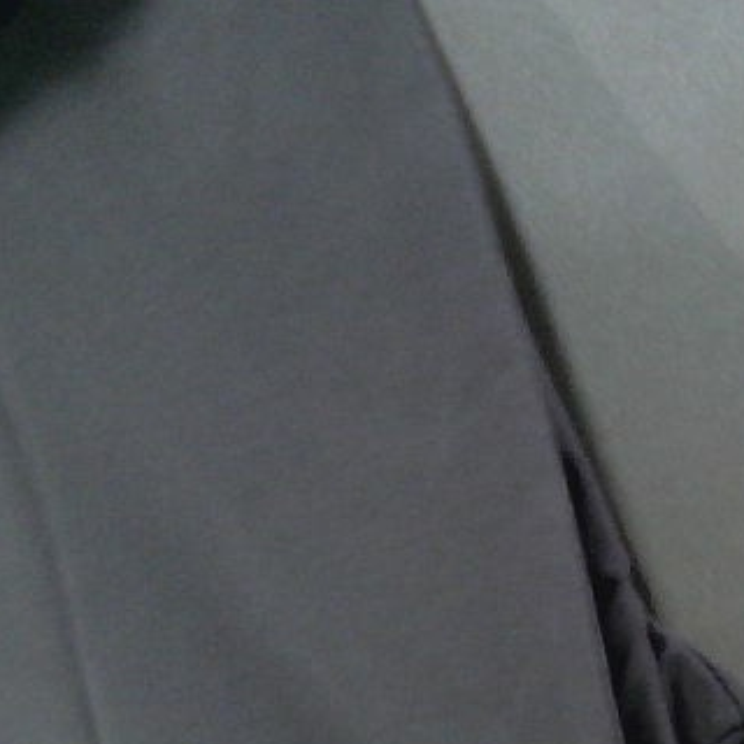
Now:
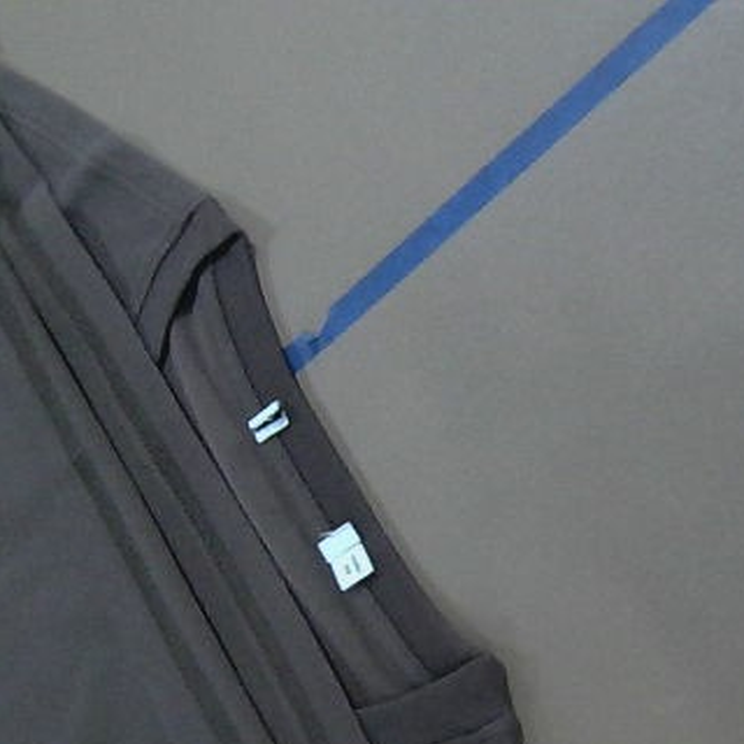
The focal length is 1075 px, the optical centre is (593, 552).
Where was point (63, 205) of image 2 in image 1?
out of view
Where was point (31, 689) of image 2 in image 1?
out of view
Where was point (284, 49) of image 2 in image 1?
out of view
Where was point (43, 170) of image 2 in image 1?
out of view
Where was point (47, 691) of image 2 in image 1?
out of view
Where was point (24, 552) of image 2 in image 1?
out of view
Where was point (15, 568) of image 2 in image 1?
out of view
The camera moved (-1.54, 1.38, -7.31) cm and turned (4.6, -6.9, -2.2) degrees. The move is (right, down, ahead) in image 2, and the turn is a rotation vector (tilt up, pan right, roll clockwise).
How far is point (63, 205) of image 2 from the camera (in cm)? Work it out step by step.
Match in image 1: out of view, so can't triangulate
Depth ≈ 38.4 cm
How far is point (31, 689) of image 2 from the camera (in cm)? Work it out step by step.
Match in image 1: out of view, so can't triangulate
Depth ≈ 38.4 cm
